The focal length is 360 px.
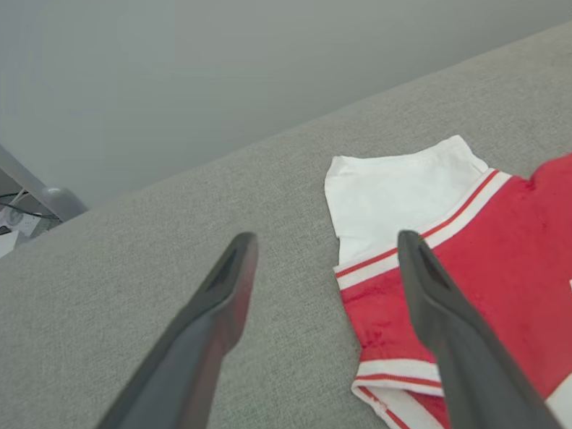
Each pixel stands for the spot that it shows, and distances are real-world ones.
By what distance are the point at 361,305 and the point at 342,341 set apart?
2.7 cm

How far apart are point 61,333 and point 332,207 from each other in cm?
24.0

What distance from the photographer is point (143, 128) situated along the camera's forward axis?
57.1 centimetres

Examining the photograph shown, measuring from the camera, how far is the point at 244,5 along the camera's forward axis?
482 millimetres

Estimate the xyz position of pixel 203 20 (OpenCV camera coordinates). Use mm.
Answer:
(-110, -261, 481)

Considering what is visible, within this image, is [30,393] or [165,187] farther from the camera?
[165,187]

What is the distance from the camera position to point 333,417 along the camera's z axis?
20.6 cm

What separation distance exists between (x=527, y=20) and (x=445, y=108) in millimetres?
497

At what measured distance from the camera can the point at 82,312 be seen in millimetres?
294

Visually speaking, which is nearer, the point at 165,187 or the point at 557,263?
the point at 557,263

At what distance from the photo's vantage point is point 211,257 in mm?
296

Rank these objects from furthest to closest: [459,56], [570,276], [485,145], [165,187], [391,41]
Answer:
[459,56] → [391,41] → [165,187] → [485,145] → [570,276]

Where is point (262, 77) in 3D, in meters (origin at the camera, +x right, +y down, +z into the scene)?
(-0.037, -0.219, 0.565)

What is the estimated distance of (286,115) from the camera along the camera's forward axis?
633mm

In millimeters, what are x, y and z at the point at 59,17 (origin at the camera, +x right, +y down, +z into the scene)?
(-269, -236, 432)

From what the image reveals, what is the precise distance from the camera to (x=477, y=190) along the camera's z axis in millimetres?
269

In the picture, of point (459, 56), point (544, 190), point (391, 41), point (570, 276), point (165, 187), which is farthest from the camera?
point (459, 56)

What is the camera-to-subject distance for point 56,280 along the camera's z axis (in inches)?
12.82

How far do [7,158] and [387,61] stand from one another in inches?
24.70

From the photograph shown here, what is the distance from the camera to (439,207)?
0.27m

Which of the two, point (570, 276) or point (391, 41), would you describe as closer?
point (570, 276)

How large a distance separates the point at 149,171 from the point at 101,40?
227 mm

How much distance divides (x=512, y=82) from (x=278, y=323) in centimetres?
35.4
